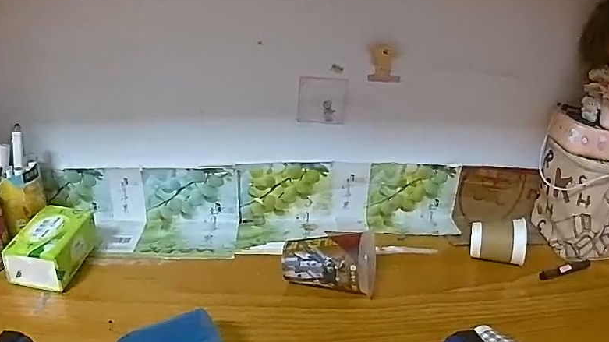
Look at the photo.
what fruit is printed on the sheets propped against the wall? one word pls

Grapes

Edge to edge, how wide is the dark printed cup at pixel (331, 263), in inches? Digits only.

2.6

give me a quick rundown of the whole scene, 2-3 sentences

A wood-toned desk sits against a pale wall, with fruit-printed sheets propped along the back. Two cups lie on their sides on the desk, with a green packet at the left and a lettered fabric bag at the right. Something blue pokes in at the bottom edge.

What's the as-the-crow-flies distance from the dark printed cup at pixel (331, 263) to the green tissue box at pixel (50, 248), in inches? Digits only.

14.3

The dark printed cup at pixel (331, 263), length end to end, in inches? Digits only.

4.8

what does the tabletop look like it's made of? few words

Wood, or a wood-look surface

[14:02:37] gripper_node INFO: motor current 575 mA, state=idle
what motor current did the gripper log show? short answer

575 mA

